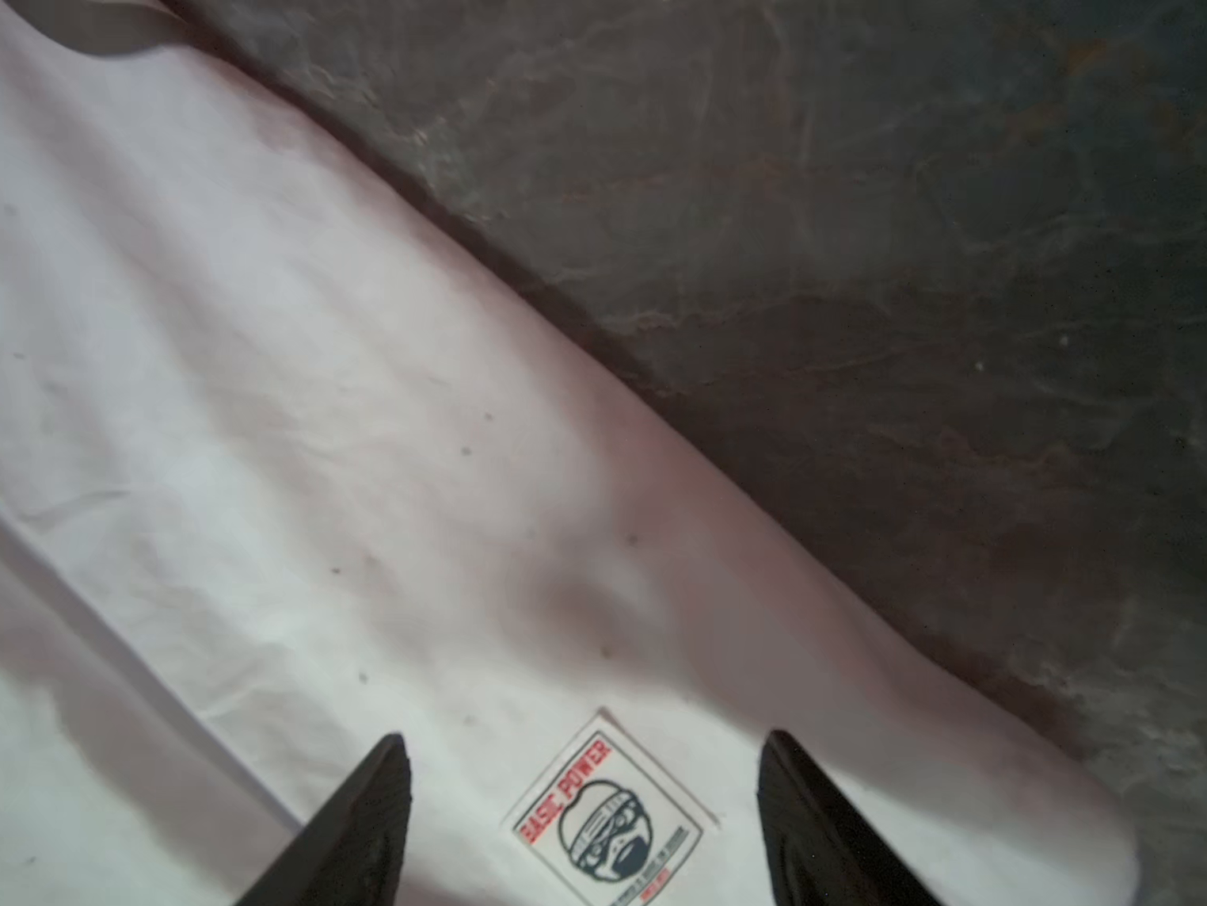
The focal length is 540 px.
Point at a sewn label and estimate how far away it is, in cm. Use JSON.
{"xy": [605, 820], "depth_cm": 13.8}
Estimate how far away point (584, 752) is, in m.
0.137
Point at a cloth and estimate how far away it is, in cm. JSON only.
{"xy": [251, 503], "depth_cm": 13.6}
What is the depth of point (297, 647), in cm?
13.8
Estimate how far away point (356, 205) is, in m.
0.135
